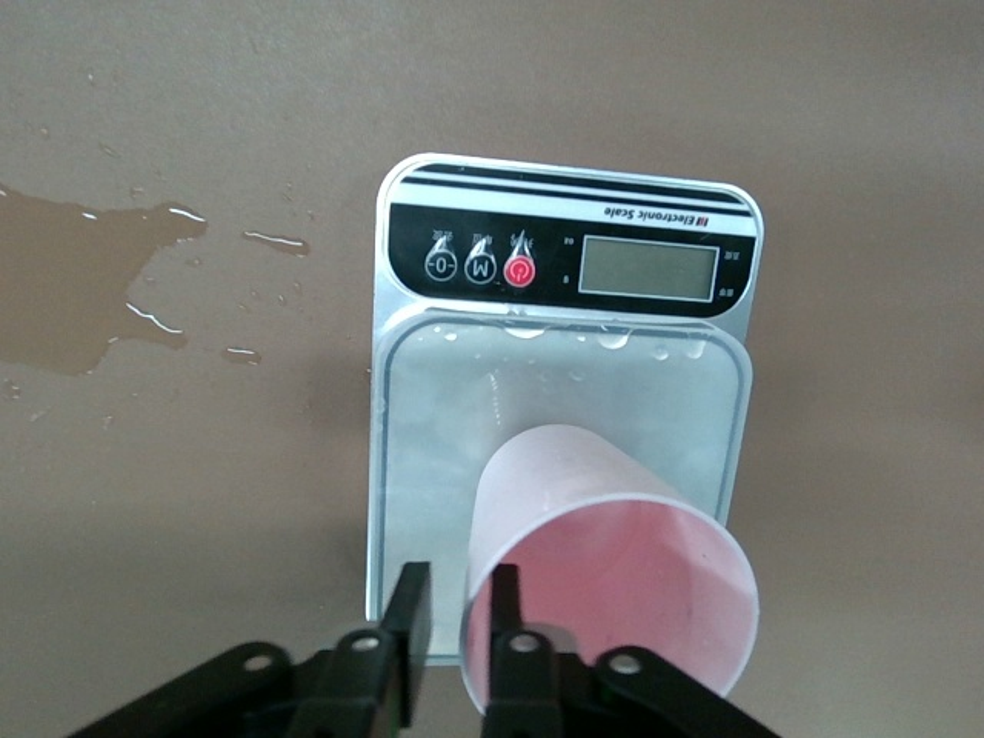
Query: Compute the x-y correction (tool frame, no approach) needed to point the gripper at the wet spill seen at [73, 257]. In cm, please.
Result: 15.0 cm to the left, 10.1 cm up
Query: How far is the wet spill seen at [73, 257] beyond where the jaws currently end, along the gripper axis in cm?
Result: 6.8 cm
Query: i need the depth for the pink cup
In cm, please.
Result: 23.2 cm
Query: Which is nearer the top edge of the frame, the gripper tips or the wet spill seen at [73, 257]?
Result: the wet spill seen at [73, 257]
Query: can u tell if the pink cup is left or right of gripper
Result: right
